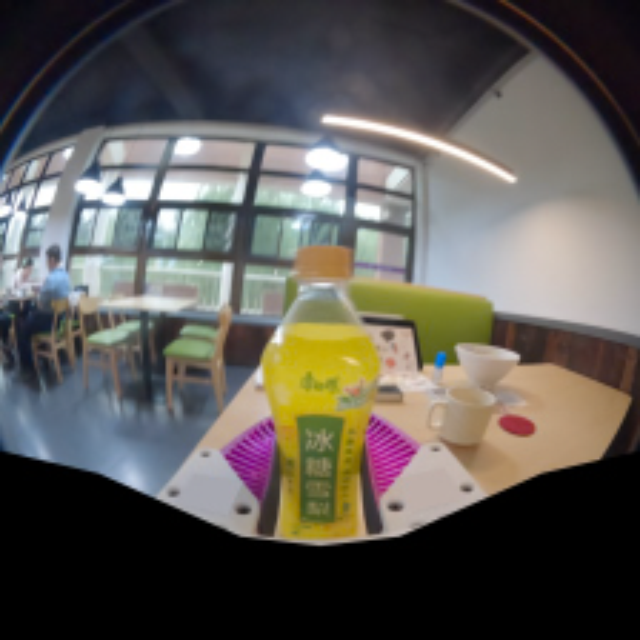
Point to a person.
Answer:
(50,281)

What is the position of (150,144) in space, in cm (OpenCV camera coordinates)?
(-250.5, -254.5, 220.8)

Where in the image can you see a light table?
(558,424)

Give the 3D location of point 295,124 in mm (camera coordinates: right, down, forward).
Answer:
(-352, -2646, 2608)

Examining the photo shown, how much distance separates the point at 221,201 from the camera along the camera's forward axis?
2.747m

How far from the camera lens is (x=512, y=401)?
0.450 meters

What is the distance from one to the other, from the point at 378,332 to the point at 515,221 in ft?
5.227

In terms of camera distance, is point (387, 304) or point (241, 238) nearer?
point (387, 304)

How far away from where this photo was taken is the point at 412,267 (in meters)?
3.210

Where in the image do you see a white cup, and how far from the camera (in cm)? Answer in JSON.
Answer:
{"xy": [458, 418], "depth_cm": 29.0}

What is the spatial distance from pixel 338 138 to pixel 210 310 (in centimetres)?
289.6

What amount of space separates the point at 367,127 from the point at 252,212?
7.364ft

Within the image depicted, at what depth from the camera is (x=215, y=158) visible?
261.5 cm

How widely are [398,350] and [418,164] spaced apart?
3488 millimetres

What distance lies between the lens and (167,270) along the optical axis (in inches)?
105.04

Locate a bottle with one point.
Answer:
[321,401]

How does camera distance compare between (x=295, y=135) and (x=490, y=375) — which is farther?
(x=295, y=135)

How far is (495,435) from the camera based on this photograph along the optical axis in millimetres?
309

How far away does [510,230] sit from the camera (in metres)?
1.397

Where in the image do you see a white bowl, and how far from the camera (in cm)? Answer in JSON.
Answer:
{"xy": [487, 364], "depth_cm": 51.0}

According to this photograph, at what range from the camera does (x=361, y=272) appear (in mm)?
3183

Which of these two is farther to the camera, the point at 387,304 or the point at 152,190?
the point at 152,190
